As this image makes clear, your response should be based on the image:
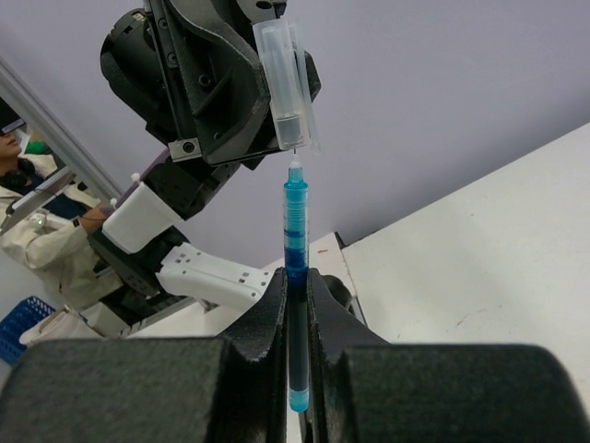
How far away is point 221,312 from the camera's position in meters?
0.74

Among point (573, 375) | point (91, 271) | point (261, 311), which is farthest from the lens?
point (91, 271)

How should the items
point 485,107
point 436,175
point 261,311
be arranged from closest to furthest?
point 261,311, point 485,107, point 436,175

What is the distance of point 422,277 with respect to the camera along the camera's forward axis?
0.56m

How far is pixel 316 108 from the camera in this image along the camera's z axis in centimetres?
62.1

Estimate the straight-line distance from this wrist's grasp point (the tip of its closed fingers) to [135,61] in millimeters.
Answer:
203

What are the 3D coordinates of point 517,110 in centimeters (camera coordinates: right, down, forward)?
(39.5, -21.4, 65.8)

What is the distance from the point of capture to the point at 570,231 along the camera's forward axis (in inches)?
19.36

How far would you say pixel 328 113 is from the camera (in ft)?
2.06

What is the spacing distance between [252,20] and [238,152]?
2.32 inches

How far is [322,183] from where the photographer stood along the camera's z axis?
0.69 meters

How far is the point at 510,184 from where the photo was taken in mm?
618

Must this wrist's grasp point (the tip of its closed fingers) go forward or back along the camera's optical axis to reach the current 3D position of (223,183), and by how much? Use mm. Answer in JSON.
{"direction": "forward", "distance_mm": 189}

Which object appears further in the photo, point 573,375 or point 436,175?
point 436,175

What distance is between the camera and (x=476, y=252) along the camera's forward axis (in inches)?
21.38

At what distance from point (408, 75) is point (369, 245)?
30.5 centimetres

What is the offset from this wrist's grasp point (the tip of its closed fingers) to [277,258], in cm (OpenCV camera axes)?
(-5.0, 4.9, 62.0)

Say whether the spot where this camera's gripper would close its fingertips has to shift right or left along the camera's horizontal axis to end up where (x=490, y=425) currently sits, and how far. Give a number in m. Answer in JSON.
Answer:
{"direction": "right", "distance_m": 0.017}

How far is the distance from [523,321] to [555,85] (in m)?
0.47

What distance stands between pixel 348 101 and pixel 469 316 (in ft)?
1.28

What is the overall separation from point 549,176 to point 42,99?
0.83m

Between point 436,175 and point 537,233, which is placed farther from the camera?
point 436,175

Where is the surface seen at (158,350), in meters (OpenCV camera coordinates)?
(-0.014, 0.012, 0.035)

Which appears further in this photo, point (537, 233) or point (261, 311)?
point (537, 233)

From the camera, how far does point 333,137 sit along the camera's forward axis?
2.132 feet

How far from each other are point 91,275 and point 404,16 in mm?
1415

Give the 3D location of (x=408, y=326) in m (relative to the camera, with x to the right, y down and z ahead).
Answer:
(0.149, 0.138, 0.506)
